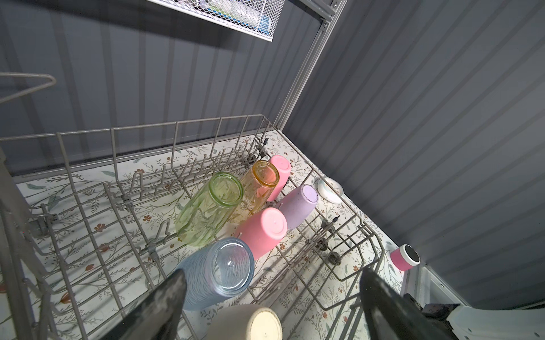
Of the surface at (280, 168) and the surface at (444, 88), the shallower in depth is the surface at (280, 168).
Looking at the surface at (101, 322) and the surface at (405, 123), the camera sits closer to the surface at (101, 322).
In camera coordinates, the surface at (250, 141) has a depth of 75 cm.
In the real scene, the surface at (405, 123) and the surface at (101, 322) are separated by 86 cm, point to point.
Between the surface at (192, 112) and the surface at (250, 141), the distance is 24 cm.
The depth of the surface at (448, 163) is 59 cm.
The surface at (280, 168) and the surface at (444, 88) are 54 cm apart.
